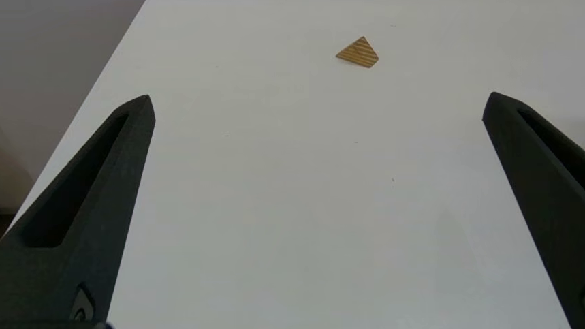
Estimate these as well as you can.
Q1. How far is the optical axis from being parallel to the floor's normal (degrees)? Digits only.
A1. 44

